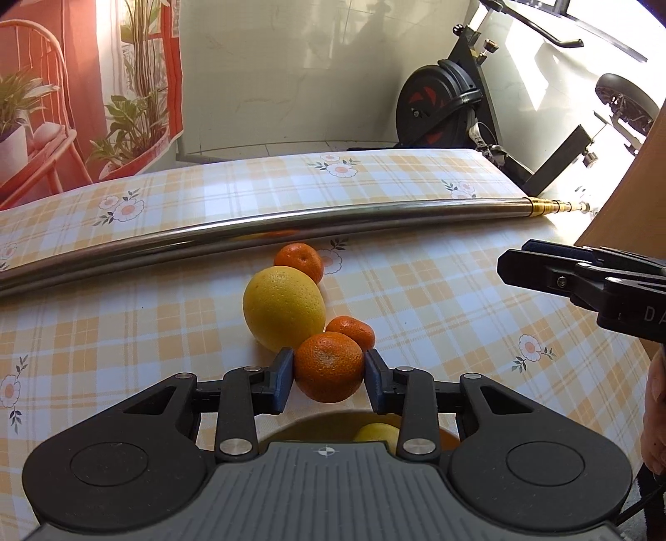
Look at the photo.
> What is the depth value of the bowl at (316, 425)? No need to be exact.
7 in
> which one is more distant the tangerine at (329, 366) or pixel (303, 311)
Pixel (303, 311)
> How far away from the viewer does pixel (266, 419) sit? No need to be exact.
7 in
